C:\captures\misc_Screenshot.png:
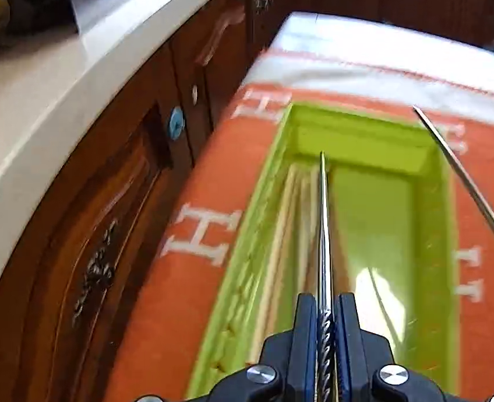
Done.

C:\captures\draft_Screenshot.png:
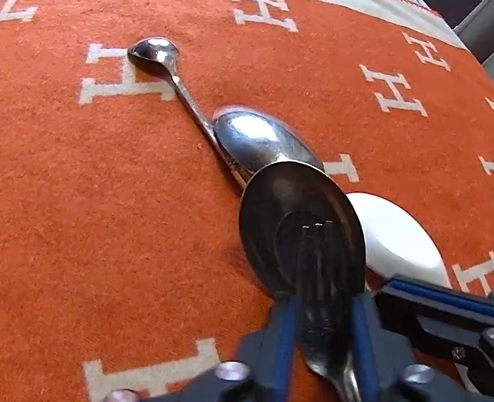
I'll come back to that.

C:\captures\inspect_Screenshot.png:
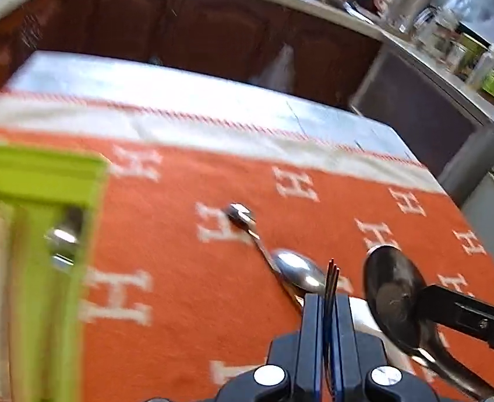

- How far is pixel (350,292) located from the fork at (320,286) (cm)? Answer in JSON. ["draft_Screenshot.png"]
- {"estimate_cm": 1.0}
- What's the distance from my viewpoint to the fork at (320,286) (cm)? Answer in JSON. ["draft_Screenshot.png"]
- {"estimate_cm": 11.4}
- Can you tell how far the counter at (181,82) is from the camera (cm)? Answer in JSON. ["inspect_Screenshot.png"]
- {"estimate_cm": 51.1}
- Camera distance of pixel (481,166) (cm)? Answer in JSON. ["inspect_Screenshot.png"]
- {"estimate_cm": 79.6}
